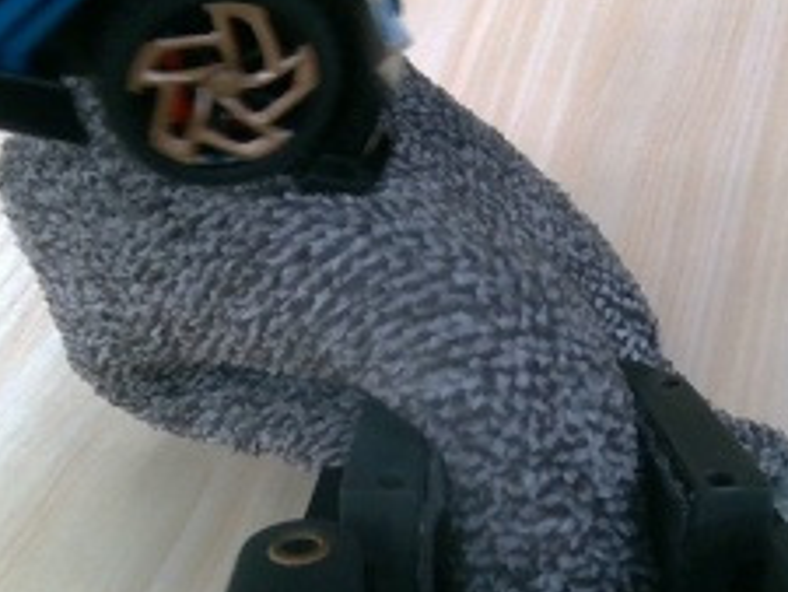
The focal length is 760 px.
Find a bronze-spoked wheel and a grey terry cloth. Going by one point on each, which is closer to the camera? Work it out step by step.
Bronze-spoked wheel: at (218, 57), depth ≈ 6.6 cm
Grey terry cloth: at (257, 303), depth ≈ 8.7 cm
Comparison: 6.6 < 8.7
Closer to the camera: bronze-spoked wheel
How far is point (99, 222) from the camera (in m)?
0.088
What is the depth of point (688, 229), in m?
0.196
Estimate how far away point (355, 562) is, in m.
0.068
